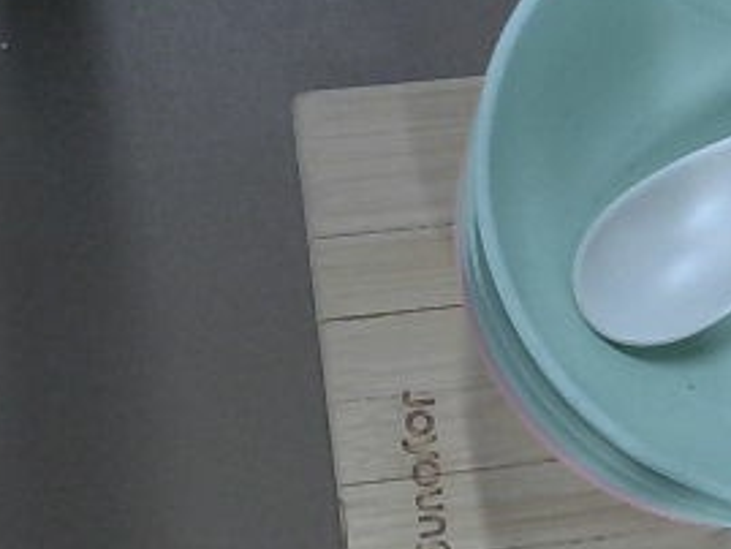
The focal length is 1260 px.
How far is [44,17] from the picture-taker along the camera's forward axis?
0.368 metres

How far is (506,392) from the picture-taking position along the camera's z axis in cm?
27.1

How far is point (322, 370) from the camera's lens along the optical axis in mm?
349

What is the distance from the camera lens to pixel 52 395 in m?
0.348

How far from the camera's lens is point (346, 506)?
335 millimetres

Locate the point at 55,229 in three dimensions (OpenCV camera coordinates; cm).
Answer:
(-8.4, -1.2, 35.7)

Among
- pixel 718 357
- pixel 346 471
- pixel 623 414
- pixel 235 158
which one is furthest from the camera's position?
pixel 235 158

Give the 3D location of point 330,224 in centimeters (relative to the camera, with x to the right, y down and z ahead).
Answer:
(-0.9, -1.3, 34.7)

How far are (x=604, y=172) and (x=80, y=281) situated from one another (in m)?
0.149

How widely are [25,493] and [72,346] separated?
0.041 meters

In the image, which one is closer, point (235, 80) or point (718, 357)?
point (718, 357)

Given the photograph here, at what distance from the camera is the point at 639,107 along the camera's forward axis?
297mm

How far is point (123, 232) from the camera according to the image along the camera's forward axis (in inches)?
14.05

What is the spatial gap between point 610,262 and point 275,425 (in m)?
0.112

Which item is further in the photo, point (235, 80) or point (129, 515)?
point (235, 80)

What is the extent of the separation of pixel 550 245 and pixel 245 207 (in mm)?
108

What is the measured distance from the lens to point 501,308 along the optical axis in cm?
24.3

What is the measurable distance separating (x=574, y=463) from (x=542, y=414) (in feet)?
0.071

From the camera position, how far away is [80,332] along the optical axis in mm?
352

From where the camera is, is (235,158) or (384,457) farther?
(235,158)

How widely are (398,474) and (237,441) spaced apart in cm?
4.5

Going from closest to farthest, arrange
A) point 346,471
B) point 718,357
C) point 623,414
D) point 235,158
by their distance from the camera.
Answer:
point 623,414, point 718,357, point 346,471, point 235,158

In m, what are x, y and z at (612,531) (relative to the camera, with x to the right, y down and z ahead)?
(0.067, 0.070, 0.334)
